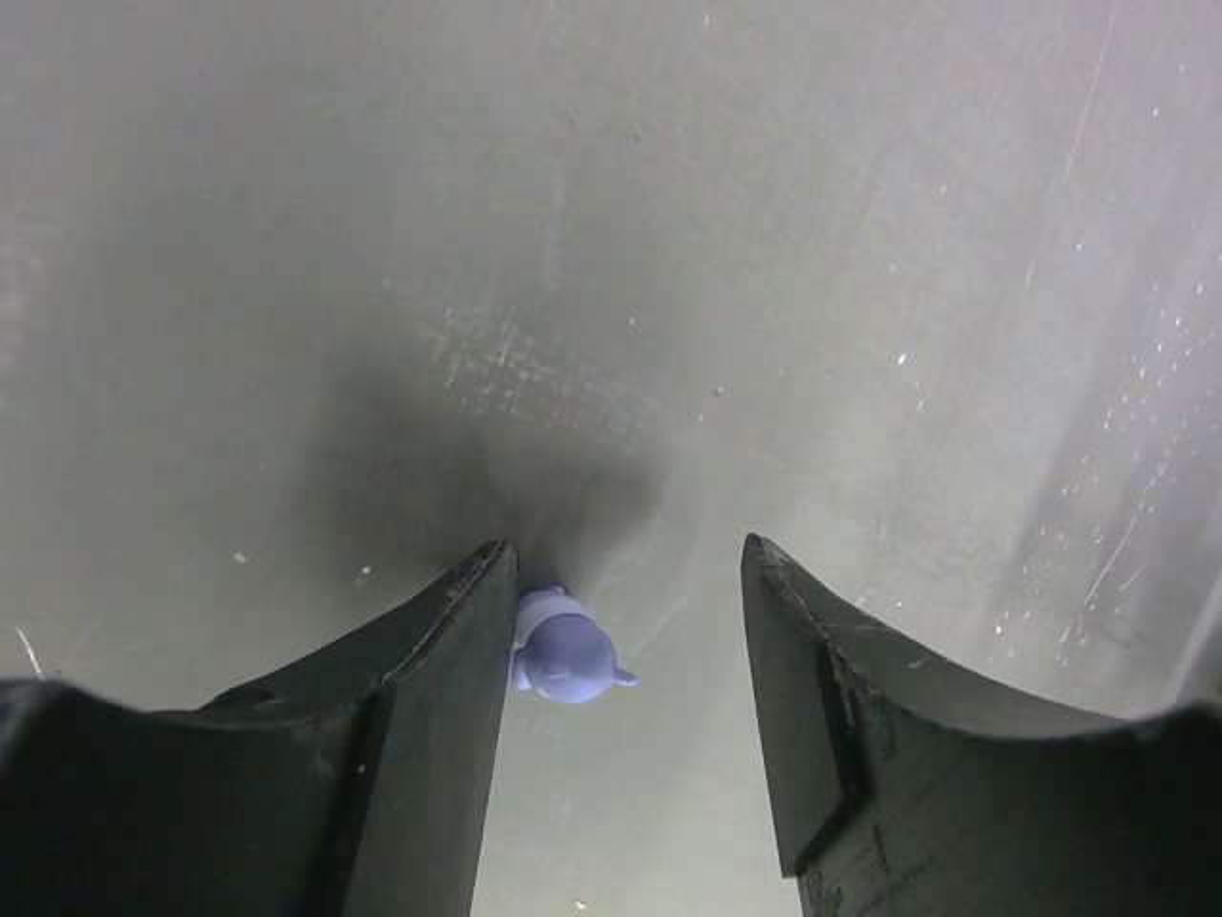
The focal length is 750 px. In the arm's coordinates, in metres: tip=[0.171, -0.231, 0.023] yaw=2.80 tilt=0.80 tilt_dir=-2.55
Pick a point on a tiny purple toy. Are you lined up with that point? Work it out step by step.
Tiny purple toy: pixel (562, 650)
Spot straight below the gripper: (591, 534)
Gap right in the image ≈ -0.016 m
Gap up in the image ≈ -0.014 m
Image right, in the arm's axes = (cos(yaw), sin(yaw)) = (cos(2.80), sin(2.80)) = (-0.942, 0.335)
Image up, in the arm's axes = (-sin(yaw), cos(yaw)) = (-0.335, -0.942)
Move = gap right × image right + gap up × image up = -0.016 × (-0.942, 0.335) + (-0.014) × (-0.335, -0.942) = (0.020, 0.008) m
Target = tip + move = (0.171, -0.231) + (0.020, 0.008) = (0.191, -0.223) m
Distance to move = √(0.020² + 0.008²) = 0.022 m
Lined up (within 0.02 m)? 0.022 ≥ 0.02, so no
